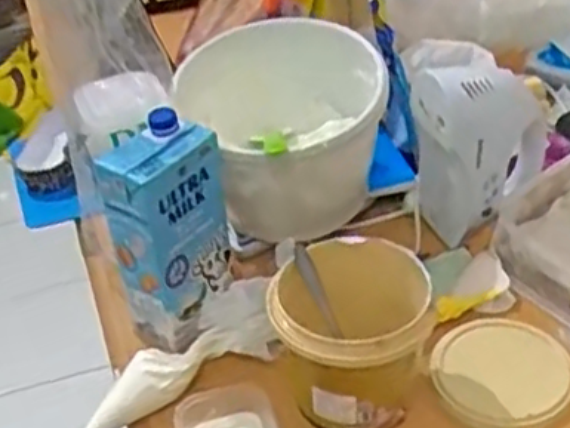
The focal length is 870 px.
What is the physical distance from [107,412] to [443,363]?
0.982 ft

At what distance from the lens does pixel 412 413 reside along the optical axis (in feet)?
2.41

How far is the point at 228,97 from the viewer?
36.31 inches

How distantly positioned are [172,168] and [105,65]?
0.14m

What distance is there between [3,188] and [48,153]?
5.427ft

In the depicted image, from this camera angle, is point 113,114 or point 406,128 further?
point 406,128

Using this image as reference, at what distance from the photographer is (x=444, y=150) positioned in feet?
2.79

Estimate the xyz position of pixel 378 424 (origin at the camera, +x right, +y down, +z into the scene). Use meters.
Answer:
(0.078, 0.177, 0.720)

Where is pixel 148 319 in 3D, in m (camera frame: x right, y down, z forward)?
(-0.125, 0.097, 0.801)

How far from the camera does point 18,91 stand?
2.79 metres

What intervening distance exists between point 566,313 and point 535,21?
463 millimetres

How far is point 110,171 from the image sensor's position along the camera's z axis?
717 millimetres

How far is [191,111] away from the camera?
0.92 metres

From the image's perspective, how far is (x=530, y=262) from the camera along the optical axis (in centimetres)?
83.6

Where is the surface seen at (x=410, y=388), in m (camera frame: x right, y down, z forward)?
(0.110, 0.152, 0.746)

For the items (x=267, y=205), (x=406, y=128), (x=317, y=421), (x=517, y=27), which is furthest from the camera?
(x=517, y=27)

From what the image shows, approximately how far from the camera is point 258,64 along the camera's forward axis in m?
0.92

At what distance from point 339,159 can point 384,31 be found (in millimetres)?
153

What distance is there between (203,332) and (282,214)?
162 mm

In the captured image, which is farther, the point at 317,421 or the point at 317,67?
the point at 317,67

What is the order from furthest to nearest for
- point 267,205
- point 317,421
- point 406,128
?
point 406,128 → point 267,205 → point 317,421

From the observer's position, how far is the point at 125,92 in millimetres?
804

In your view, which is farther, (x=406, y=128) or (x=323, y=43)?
(x=406, y=128)
